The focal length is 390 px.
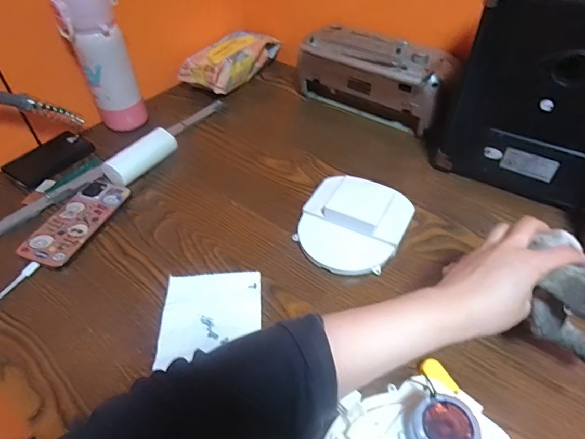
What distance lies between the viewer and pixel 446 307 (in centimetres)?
29.3

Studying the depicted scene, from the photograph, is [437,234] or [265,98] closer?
[437,234]

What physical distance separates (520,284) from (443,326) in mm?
76

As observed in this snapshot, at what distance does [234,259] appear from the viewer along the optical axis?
472mm

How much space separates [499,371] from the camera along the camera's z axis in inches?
14.66

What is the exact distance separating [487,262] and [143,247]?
14.84 inches

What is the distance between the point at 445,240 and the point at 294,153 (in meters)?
0.263

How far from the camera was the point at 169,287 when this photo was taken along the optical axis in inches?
17.47

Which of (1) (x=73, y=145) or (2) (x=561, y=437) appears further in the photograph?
(1) (x=73, y=145)

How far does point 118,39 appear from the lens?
0.548 m

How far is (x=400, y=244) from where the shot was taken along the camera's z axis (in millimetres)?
476

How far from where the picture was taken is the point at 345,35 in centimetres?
63.2

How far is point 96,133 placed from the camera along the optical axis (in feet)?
2.059

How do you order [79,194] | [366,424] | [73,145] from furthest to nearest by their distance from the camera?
[73,145] > [79,194] > [366,424]

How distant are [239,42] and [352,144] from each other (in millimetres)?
293

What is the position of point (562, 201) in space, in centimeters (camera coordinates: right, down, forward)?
(33.6, -2.3, 48.9)

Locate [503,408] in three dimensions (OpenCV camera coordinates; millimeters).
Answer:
(188, 168, 351)

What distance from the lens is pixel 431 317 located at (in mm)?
286

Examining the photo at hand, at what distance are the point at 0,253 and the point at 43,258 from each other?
10.4 cm

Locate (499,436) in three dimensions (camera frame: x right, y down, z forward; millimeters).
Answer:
(164, 172, 312)

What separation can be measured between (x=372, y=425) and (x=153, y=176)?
448mm

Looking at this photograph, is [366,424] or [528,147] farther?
[528,147]

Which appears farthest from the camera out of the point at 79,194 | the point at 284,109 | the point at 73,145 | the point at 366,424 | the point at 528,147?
the point at 284,109
